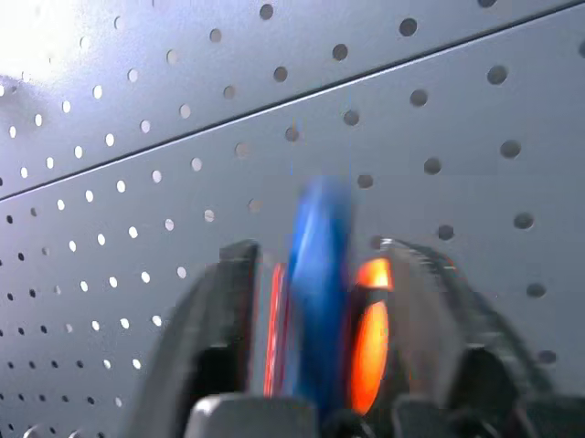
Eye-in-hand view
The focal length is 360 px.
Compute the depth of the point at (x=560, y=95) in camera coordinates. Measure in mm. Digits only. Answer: 112
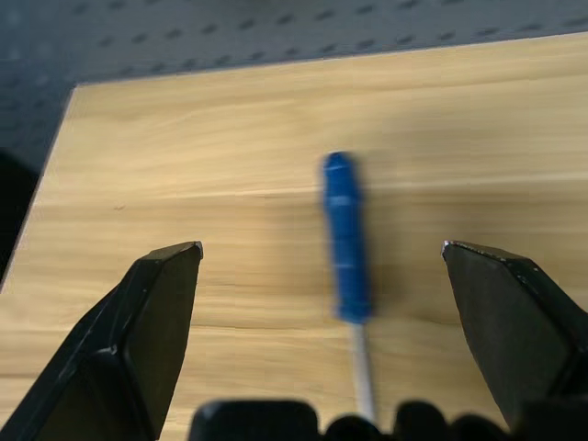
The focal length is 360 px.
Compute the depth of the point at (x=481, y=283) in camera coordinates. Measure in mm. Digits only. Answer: 85
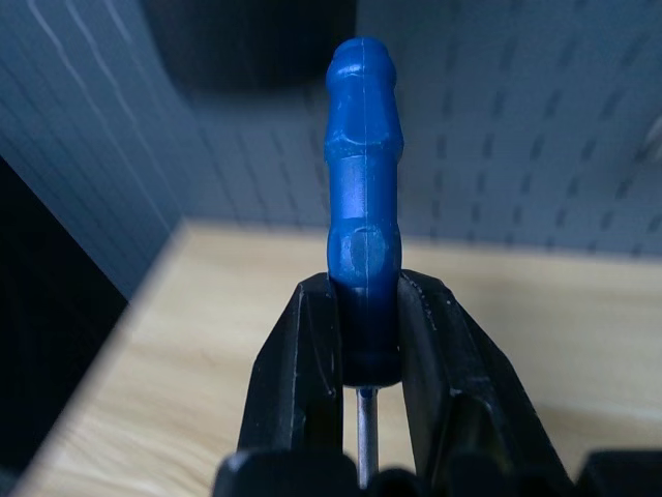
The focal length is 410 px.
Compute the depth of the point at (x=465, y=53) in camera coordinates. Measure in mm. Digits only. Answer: 193
